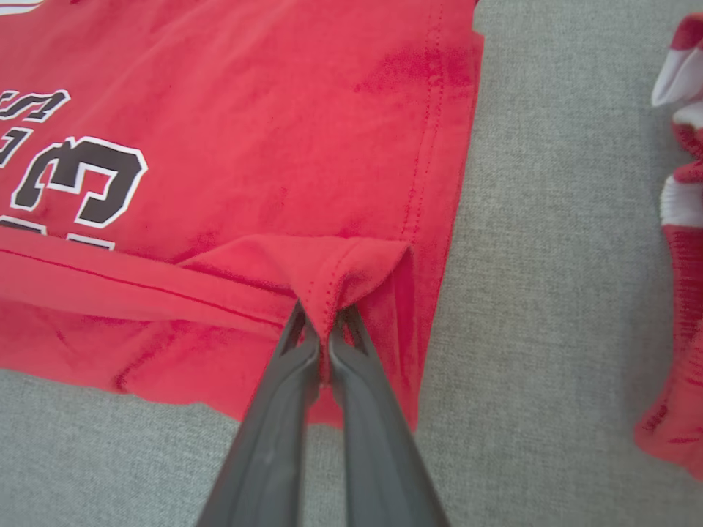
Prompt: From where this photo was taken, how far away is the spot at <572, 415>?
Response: approximately 11.3cm

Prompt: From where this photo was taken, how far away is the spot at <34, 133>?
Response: approximately 18.5cm

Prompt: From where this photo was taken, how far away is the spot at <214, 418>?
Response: approximately 13.1cm

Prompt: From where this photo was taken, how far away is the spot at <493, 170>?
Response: approximately 13.8cm

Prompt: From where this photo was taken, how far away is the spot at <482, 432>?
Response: approximately 11.6cm

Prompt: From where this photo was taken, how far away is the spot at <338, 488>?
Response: approximately 11.9cm

